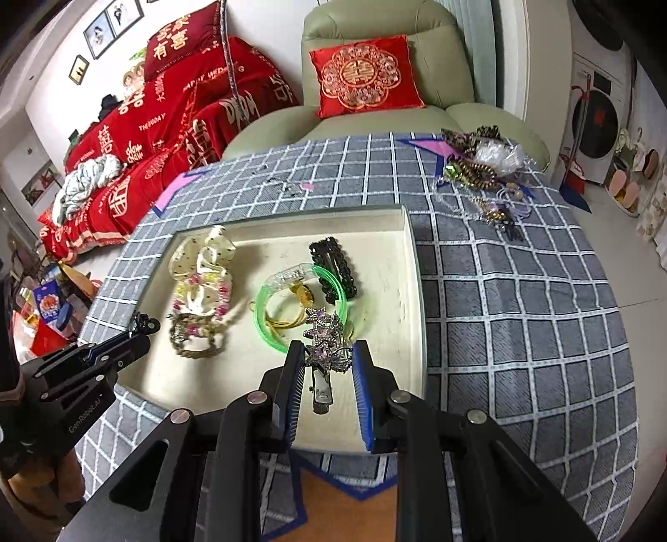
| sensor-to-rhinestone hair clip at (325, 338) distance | 134 mm. |
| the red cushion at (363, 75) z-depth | 712 mm. |
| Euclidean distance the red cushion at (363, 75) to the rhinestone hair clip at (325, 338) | 1003 mm. |
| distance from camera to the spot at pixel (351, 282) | 222 mm. |
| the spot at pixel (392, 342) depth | 192 mm. |
